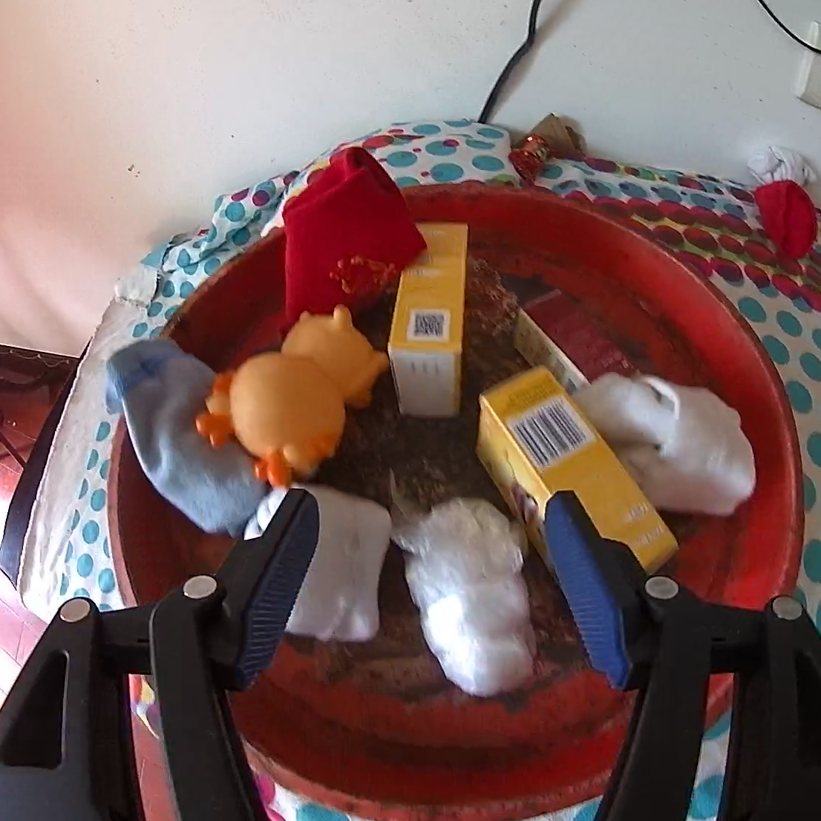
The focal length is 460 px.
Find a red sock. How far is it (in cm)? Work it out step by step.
Position in the image: (341, 240)
Endpoints: (284, 257), (405, 200)
Apparent size = √((405 - 284)² + (257 - 200)²) = 134 px
Real size ≈ 5.8 cm
Depth = focal length · real size / apparent size = 460 · 5.8 / 134 = 19.9 cm
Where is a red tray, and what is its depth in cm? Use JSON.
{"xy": [764, 381], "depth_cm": 18.2}
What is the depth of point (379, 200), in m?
0.180
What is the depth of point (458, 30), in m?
0.303
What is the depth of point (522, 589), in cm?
14.7
